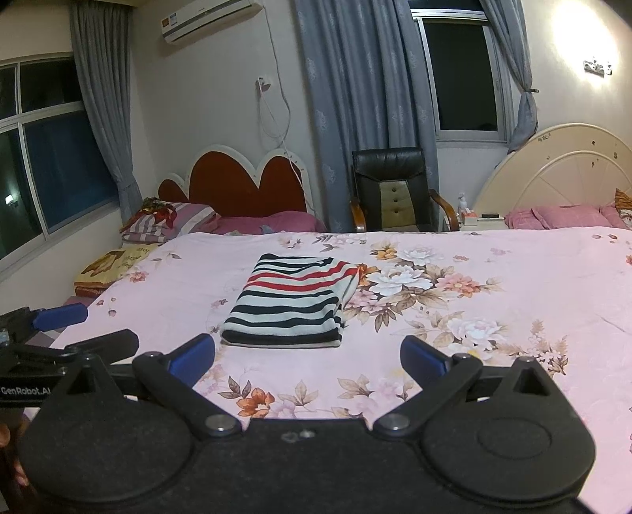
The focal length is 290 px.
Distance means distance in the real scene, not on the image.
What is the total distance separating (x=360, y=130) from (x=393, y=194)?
45.3 cm

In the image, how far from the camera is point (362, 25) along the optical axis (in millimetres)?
1317

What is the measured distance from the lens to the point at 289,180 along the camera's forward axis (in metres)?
1.964

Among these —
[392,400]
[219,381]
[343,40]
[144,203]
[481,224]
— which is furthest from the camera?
[144,203]

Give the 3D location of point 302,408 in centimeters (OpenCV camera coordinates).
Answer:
(-1.2, 18.7, 36.4)

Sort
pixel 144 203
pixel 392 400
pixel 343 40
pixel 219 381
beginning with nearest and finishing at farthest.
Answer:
pixel 392 400 < pixel 219 381 < pixel 343 40 < pixel 144 203

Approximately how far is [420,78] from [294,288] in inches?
63.32

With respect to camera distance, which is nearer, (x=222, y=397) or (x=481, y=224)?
(x=222, y=397)

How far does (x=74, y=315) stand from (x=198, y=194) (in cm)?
216.4

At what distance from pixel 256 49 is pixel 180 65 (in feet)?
2.189

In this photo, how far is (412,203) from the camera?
164.0cm

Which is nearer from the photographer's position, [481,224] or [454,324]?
[454,324]

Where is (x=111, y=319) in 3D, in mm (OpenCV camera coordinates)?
(-494, 123, 595)

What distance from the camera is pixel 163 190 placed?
2220 mm

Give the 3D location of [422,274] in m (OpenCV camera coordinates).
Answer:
(0.243, 0.011, 0.610)

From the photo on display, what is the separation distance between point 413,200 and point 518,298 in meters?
1.283

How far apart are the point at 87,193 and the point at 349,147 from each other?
1.911 metres

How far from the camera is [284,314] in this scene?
50.6cm

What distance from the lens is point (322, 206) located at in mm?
2019

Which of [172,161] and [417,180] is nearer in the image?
[417,180]

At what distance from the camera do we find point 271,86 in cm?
173.6

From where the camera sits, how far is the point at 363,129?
1649mm

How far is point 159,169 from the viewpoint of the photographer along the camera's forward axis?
2184 millimetres
